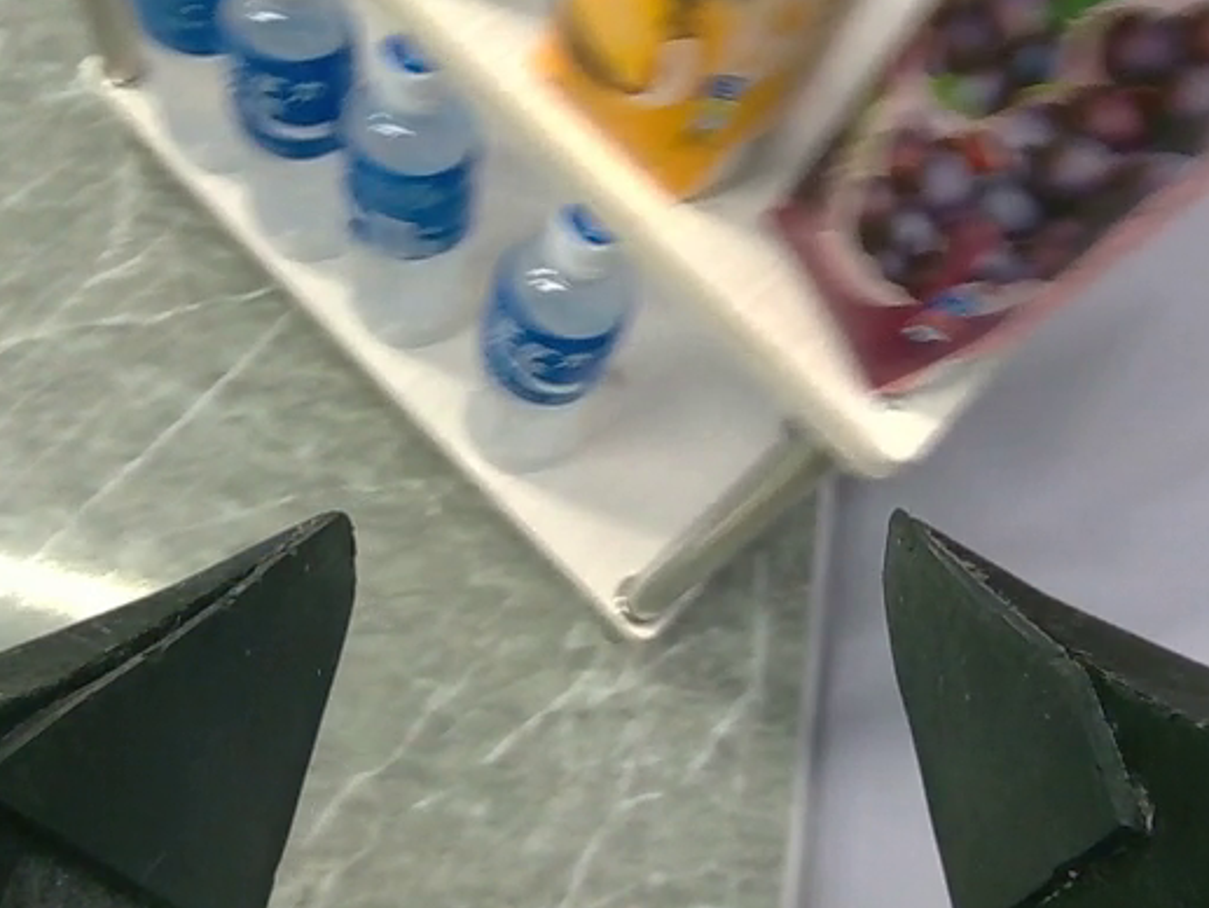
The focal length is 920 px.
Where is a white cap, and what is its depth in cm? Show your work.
Pixel: (578, 242)
Edge pixels: (553, 218), (604, 270)
Size in the image = √((604 − 553)² + (270 − 218)²) = 73 px
True size ≈ 2.9 cm
Distance from the camera = focal length × true size / size in the image = 920 × 2.9 / 73 = 36.5 cm
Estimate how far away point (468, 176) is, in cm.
43.5
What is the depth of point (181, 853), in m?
0.097
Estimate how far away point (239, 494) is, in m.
0.554
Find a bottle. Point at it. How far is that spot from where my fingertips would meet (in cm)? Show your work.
Where the fingertips would meet: pixel (613, 538), depth ≈ 14.9 cm
Bottle: pixel (560, 310), depth ≈ 39.5 cm
Ahead = object depth − fingertip depth = 39.5 − 14.9 = 24.6 cm
Right of the fingertips ≈ -3.2 cm
Down from the fingertips ≈ -6.7 cm
Total distance = √(ahead² + right² + down²) = √(24.6² + (-3.2)² + (-6.7)²) = 25.7 cm
